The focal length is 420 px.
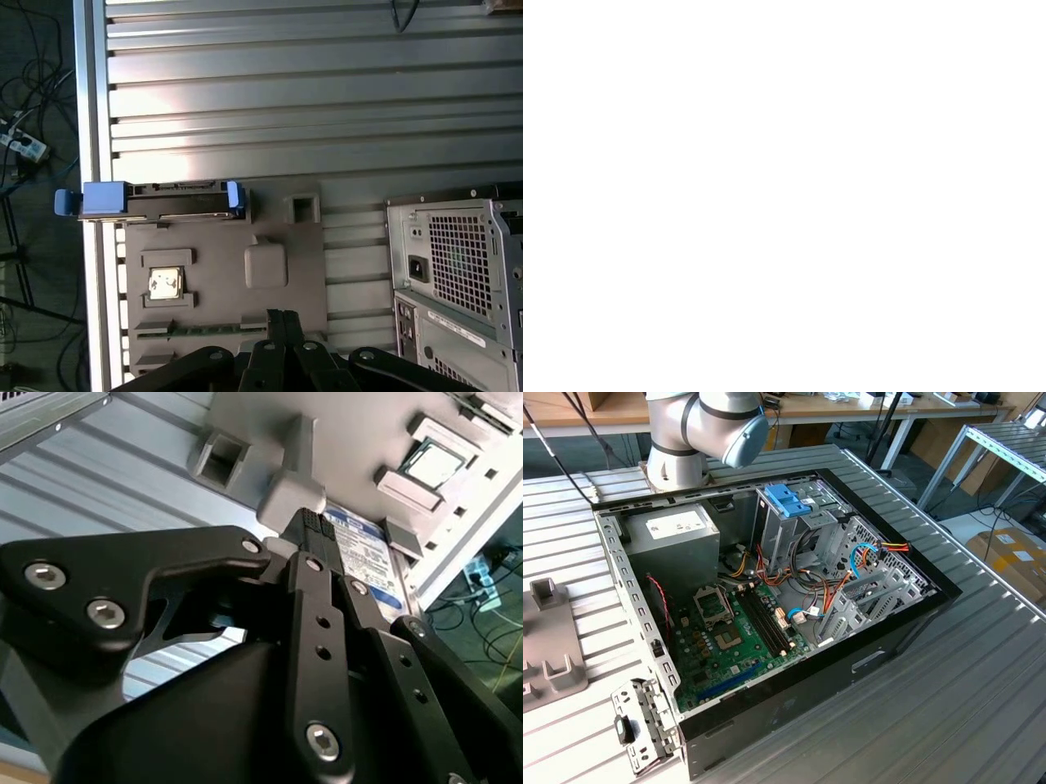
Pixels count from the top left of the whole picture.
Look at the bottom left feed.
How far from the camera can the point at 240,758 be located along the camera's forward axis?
0.066m

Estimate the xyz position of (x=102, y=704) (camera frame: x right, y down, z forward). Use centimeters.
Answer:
(-2.6, 1.9, 7.2)

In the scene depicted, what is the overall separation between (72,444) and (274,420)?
17.4 centimetres

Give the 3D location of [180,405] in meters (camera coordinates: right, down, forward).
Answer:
(-0.063, -0.145, 0.328)

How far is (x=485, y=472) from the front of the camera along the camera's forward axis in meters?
0.329

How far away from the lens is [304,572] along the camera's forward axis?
0.383 feet

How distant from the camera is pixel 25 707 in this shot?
0.241 ft

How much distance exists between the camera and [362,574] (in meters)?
0.283

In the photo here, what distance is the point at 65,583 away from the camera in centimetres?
7.5

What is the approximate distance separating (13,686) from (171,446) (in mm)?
306

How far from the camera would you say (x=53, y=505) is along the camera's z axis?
1.291 ft

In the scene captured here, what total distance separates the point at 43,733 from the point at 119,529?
0.358 meters

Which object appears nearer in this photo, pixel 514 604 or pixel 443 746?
pixel 443 746

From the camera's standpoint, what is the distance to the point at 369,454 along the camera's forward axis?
328 mm

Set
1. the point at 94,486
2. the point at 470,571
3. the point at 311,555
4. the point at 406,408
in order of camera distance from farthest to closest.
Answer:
1. the point at 470,571
2. the point at 94,486
3. the point at 406,408
4. the point at 311,555

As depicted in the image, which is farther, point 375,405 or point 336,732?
point 375,405

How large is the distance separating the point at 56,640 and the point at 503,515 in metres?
0.384
